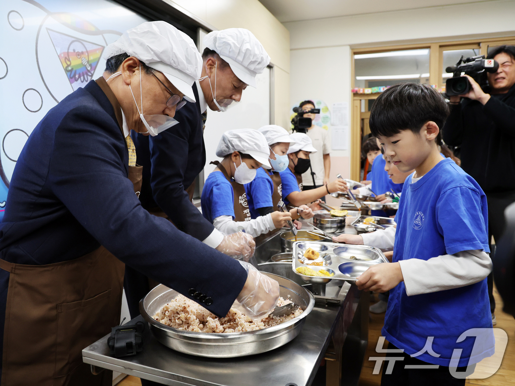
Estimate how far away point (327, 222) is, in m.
2.166
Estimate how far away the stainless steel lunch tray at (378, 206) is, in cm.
281.1
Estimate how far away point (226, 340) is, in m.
0.741
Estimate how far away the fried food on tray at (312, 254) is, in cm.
134.6
